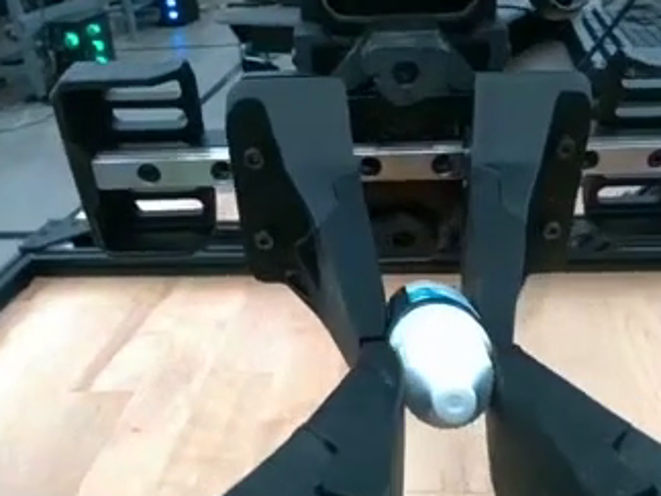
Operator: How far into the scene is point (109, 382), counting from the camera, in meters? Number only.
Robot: 0.473
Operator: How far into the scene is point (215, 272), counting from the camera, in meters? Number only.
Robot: 0.593
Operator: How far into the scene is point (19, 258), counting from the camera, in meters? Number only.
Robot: 0.617
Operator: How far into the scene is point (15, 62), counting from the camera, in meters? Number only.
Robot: 4.603
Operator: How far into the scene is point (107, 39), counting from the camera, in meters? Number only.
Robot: 4.798
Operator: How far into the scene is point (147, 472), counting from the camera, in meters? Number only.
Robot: 0.395
